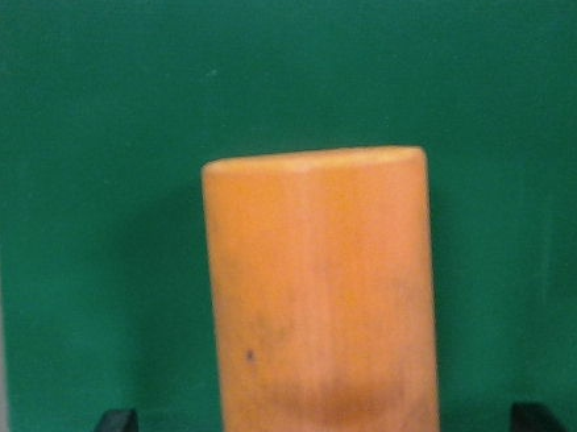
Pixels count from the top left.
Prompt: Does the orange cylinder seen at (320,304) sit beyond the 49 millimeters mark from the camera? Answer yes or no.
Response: yes

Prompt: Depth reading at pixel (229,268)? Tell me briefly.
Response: Depth: 124 millimeters.

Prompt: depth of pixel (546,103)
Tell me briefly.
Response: Estimated at 145 millimeters.

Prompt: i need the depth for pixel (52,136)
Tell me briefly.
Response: Maybe 139 millimeters.

